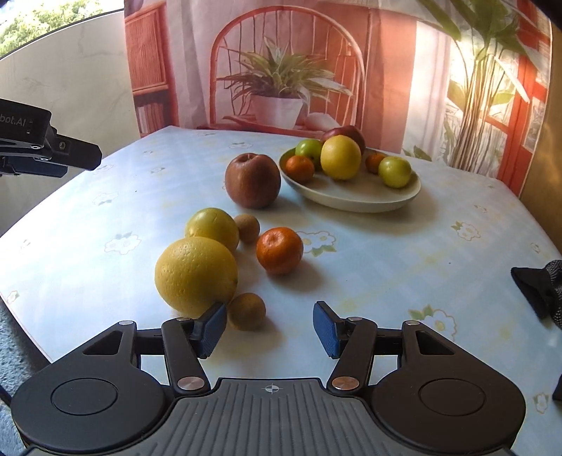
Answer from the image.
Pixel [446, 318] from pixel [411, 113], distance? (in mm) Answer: Approx. 527 millimeters
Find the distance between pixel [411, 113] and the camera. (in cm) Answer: Approx. 49.7 centimeters
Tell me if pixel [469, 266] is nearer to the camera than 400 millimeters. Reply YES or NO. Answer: YES
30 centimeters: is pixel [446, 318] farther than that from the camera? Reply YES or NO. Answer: NO
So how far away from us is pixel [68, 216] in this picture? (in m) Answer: Approx. 0.303 meters
